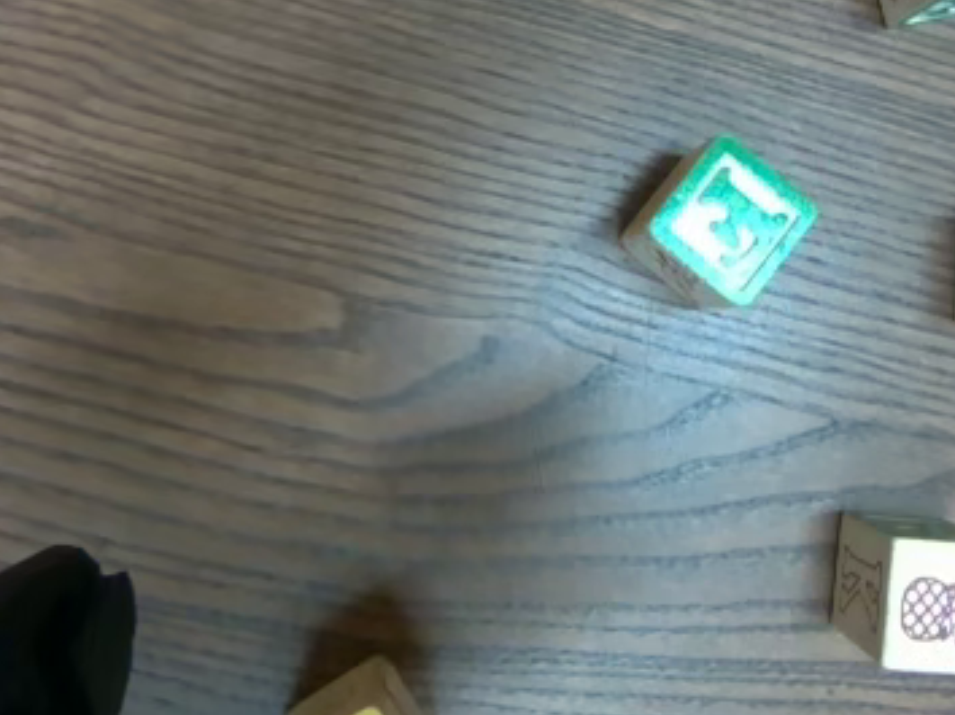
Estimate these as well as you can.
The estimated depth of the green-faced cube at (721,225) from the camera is 8in.
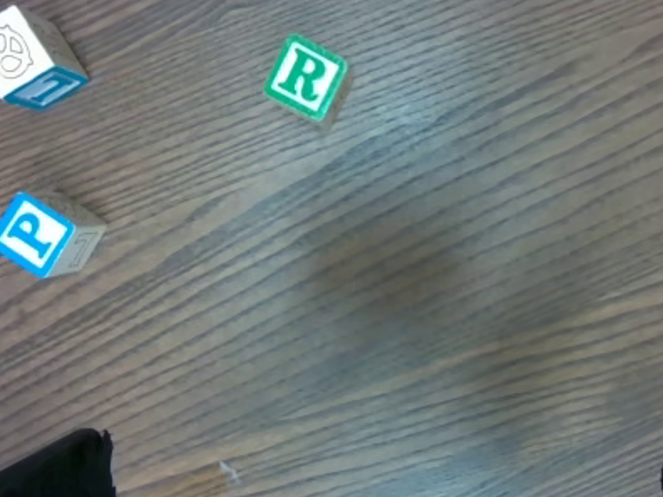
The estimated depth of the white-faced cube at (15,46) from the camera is 9in.
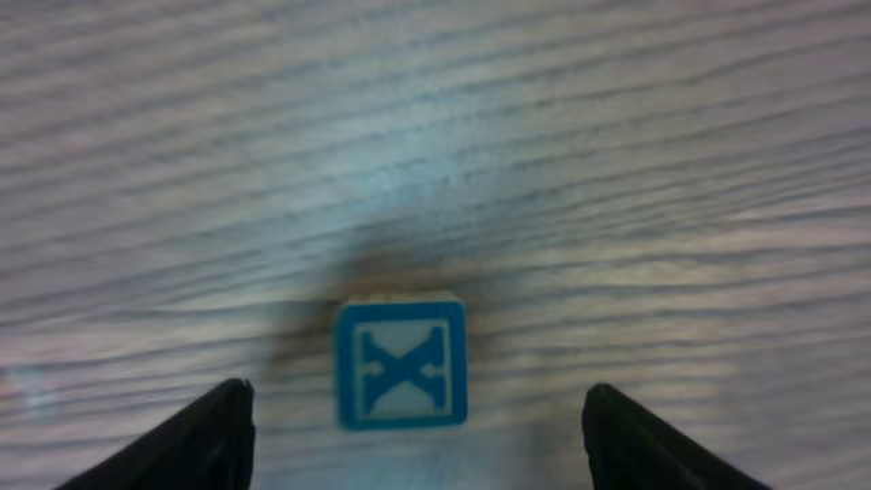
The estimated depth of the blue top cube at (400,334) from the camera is 4in.
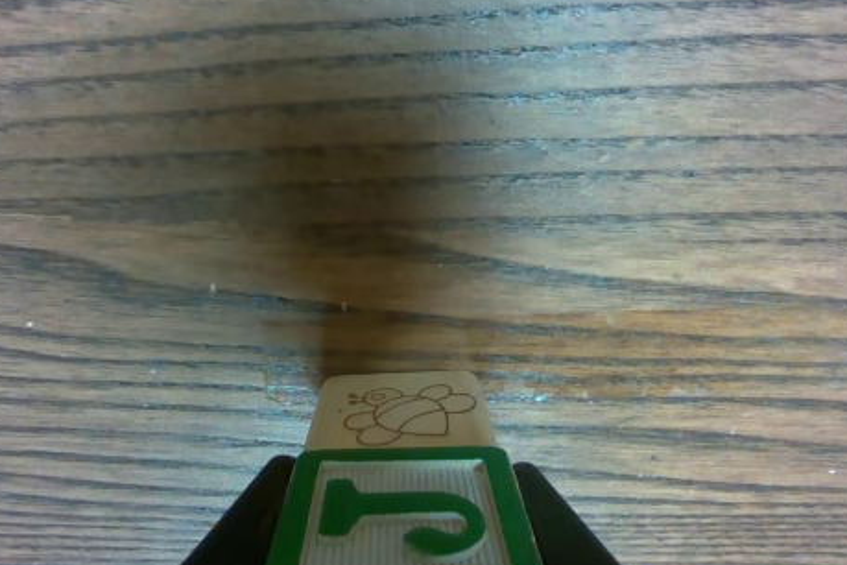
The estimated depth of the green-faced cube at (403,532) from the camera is 3in.
